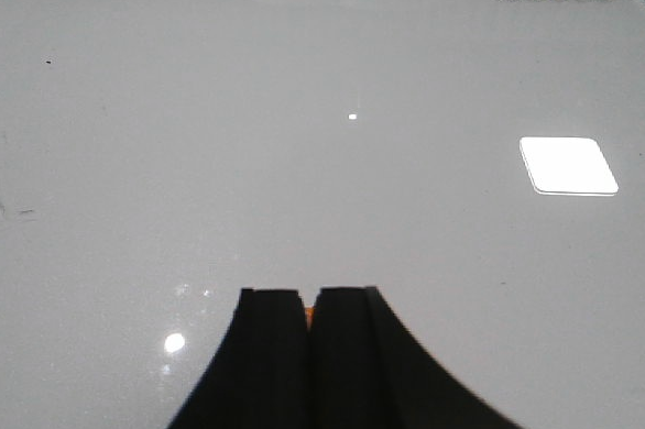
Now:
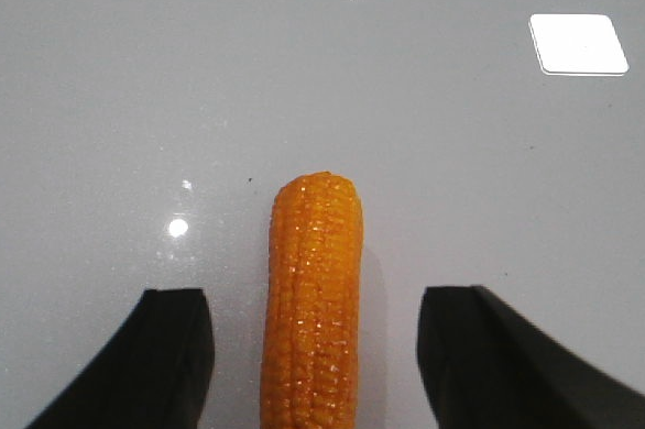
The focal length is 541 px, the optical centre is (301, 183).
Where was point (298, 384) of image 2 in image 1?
out of view
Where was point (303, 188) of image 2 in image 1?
hidden
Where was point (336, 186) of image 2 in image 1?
hidden
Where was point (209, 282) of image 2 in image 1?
hidden
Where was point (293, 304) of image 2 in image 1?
hidden
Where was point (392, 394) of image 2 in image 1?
out of view
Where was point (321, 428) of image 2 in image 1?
out of view
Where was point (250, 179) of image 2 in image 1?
hidden
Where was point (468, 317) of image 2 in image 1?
on the gripper
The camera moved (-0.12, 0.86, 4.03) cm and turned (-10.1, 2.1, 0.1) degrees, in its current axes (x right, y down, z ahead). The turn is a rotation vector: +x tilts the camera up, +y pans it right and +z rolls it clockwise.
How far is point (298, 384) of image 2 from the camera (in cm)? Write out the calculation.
In image 1: out of view, so can't triangulate
Depth by eye ≈ 20.5 cm
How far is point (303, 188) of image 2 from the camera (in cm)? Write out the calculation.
In image 1: hidden, so can't triangulate
Depth by eye ≈ 25.2 cm
